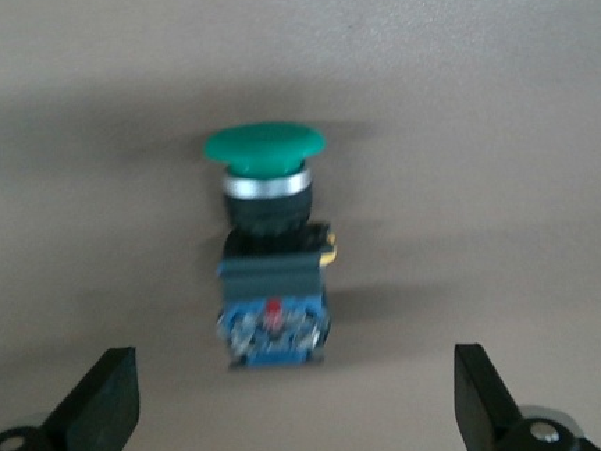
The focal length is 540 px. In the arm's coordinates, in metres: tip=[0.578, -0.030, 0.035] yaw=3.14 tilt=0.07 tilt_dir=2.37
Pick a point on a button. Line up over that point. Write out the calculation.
Button: at (273, 256)
Spot straight below the gripper: (296, 325)
Error right in the picture ≈ -0.007 m
Error up in the picture ≈ 0.024 m
Picture right, in the arm's axes = (cos(yaw), sin(yaw)) = (cos(3.14), sin(3.14)) = (-1.000, 0.002)
Picture up, in the arm's axes = (-sin(yaw), cos(yaw)) = (-0.002, -1.000)
Move = error right × picture right + error up × picture up = -0.007 × (-1.000, 0.002) + 0.024 × (-0.002, -1.000) = (0.007, -0.024) m
Goal = tip + move = (0.578, -0.030) + (0.007, -0.024) = (0.585, -0.054) m
Distance to move = √(0.007² + (-0.024)²) = 0.025 m
Lined up before moving (within 0.02 m)? 0.025 ≥ 0.02, so no
